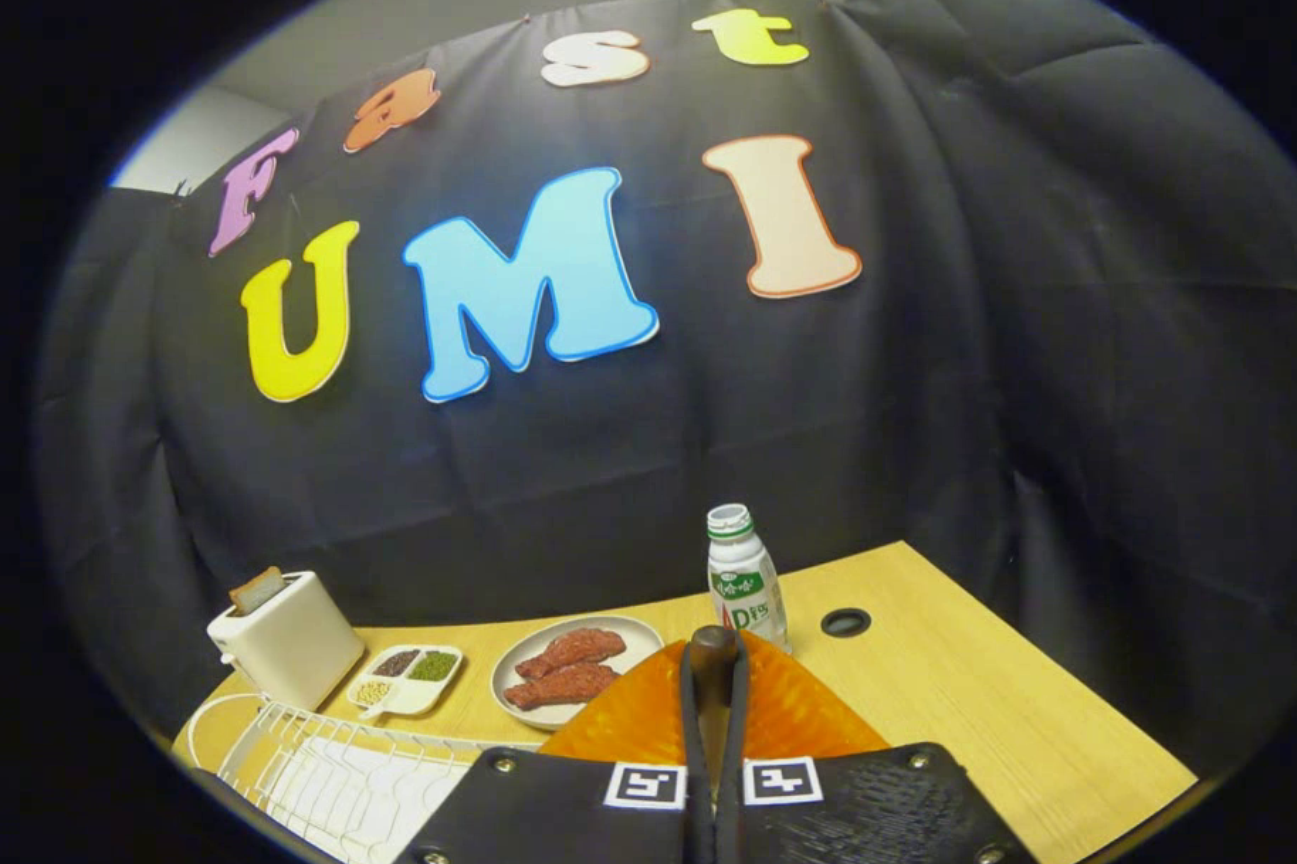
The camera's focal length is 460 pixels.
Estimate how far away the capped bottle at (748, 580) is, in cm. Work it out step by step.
Physical size ≈ 5.8 cm
Opposite edges: (709, 589), (776, 574)
Apparent size = √((776 − 709)² + (589 − 574)²) = 69 px
Distance = focal length × physical size / apparent size = 460 × 5.8 / 69 = 38.7 cm
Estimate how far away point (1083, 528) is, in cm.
49.6
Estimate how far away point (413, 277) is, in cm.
54.1
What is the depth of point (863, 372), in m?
0.609
